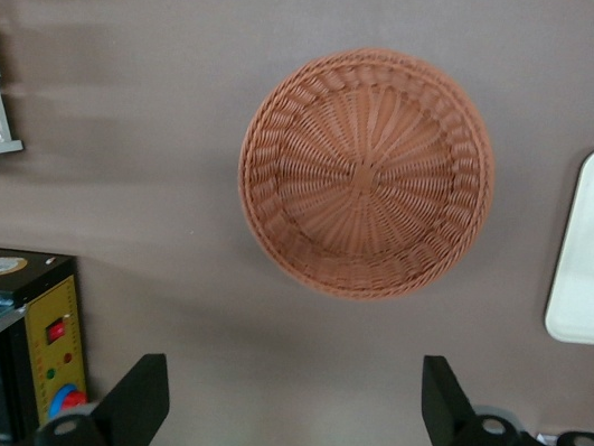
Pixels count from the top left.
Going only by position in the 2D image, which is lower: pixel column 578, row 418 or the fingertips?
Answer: Pixel column 578, row 418
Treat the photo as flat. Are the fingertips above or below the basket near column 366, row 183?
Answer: Below
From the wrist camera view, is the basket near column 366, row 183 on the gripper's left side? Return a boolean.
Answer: False
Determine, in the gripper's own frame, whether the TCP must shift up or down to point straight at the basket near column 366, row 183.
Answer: up
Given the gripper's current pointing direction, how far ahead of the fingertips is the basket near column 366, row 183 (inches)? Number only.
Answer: 15.4
